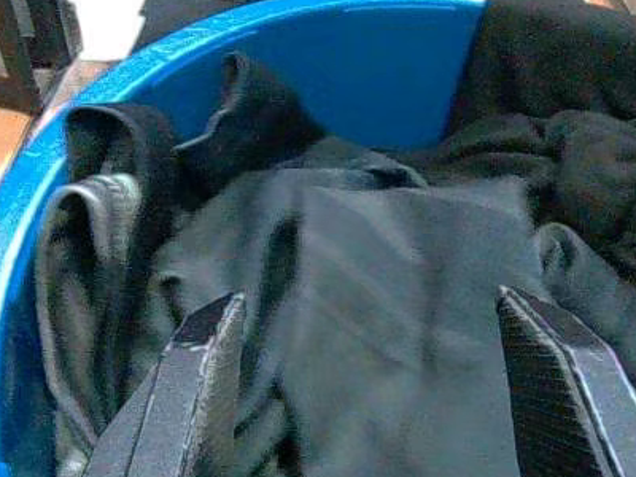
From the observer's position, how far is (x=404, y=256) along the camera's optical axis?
0.178 m

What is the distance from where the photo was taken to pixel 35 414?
14.5cm

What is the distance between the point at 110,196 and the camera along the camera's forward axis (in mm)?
152

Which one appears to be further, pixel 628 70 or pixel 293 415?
pixel 628 70

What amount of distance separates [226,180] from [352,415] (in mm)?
97

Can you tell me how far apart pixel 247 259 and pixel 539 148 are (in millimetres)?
155

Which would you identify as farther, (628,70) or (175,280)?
(628,70)

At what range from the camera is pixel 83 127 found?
0.171 meters

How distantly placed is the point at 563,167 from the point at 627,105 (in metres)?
0.039

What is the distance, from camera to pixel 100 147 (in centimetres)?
17.3

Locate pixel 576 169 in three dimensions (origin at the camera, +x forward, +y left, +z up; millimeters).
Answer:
(252, -98, 26)

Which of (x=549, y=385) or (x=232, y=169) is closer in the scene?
(x=549, y=385)

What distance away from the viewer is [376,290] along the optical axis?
17.3 centimetres

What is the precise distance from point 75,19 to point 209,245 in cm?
99.5

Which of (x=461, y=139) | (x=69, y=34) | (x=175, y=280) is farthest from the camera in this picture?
(x=69, y=34)

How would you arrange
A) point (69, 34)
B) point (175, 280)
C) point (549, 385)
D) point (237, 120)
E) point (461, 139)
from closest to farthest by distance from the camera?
point (549, 385), point (175, 280), point (237, 120), point (461, 139), point (69, 34)

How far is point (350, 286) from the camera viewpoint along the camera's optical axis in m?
0.172

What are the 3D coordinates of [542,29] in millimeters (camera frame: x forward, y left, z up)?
(266, -91, 84)

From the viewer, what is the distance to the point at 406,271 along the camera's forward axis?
0.177m

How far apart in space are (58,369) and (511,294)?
10.3 centimetres

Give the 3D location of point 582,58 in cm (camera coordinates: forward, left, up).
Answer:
(26.4, -10.6, 7.2)

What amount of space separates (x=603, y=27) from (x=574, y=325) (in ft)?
0.669

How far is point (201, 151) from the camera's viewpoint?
0.692 ft
